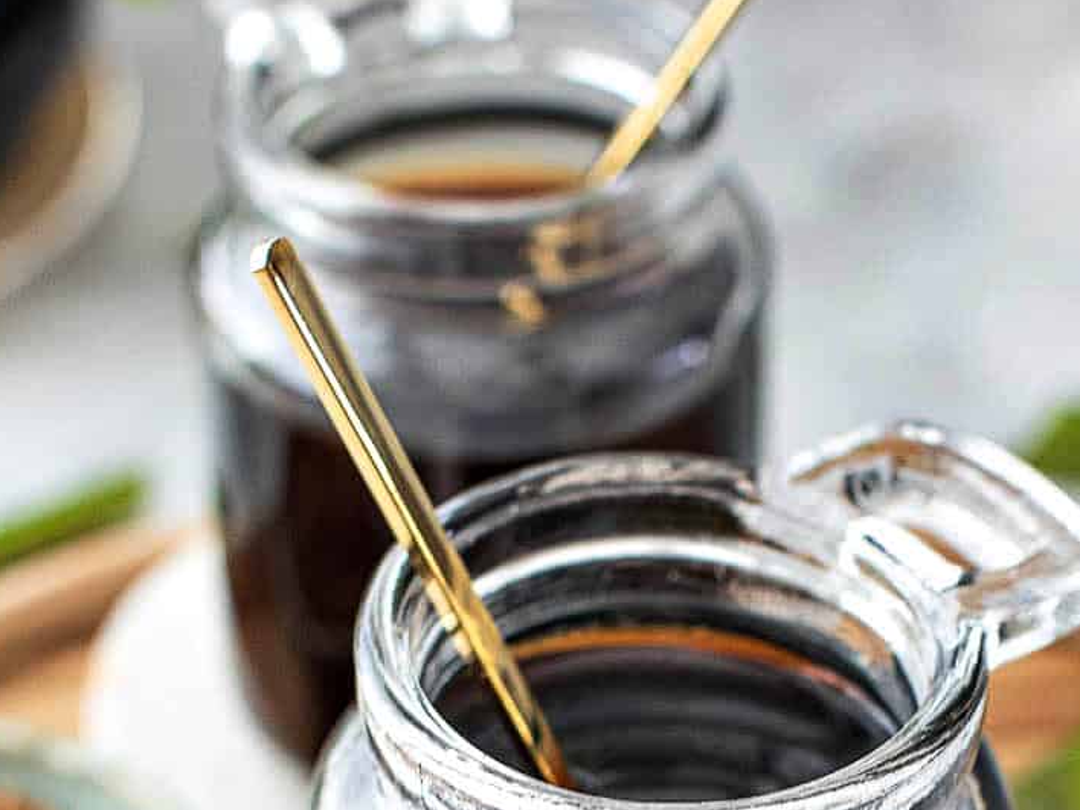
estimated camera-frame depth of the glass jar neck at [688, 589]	56 centimeters
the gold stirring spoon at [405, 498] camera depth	52 centimeters
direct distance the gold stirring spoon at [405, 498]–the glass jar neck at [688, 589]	5 centimeters
